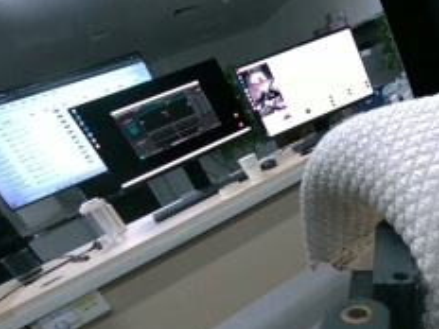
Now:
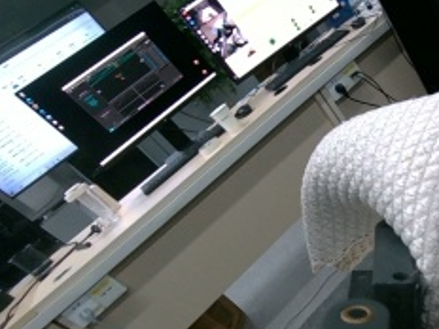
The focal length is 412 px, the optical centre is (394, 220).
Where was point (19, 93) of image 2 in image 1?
[72, 110]
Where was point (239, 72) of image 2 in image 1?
[272, 131]
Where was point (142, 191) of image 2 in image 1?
[153, 219]
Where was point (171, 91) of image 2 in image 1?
[206, 135]
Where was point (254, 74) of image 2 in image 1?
[284, 136]
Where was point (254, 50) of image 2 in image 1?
[290, 115]
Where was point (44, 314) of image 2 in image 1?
[21, 317]
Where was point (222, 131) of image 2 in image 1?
[245, 177]
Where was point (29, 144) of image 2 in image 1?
[49, 163]
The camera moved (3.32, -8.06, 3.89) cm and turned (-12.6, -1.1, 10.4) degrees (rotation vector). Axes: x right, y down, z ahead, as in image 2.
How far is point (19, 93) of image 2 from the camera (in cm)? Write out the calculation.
Same point in image 1: (72, 110)
Lens distortion: too large to triangulate
Depth by eye ≈ 142.9 cm
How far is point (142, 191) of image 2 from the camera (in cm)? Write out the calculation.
Same point in image 1: (153, 219)
Lens distortion: small
Without the rotation = (153, 219) rotated by (12.6, 1.1, -10.4) degrees = (156, 171)
Parallax in y = 171 - 191 = -20 px
Pixels from centre = 171 - 220 = -49 px
Depth = (focal length · move down - pixels from centre · move ahead) / parallax = (412 · (-8.06) - (-49) · 3.89) / (-20) = (-3320.72 - (-190.61)) / (-20) = -3130.11 / (-20) = 156.5 cm
